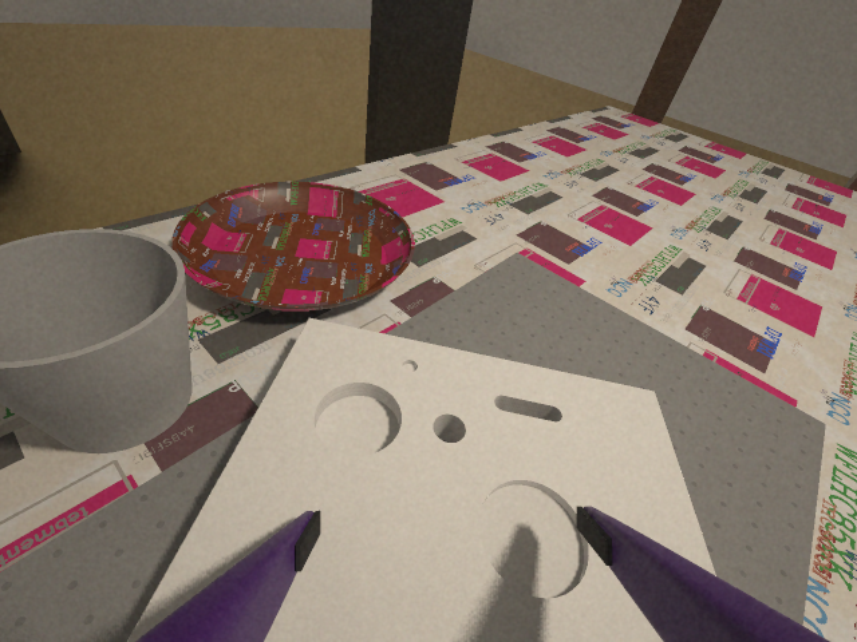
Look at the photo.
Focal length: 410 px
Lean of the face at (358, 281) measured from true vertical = 90°
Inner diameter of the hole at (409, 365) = 0.9 centimeters
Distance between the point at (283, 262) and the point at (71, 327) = 14.3 centimeters
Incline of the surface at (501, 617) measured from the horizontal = 0°
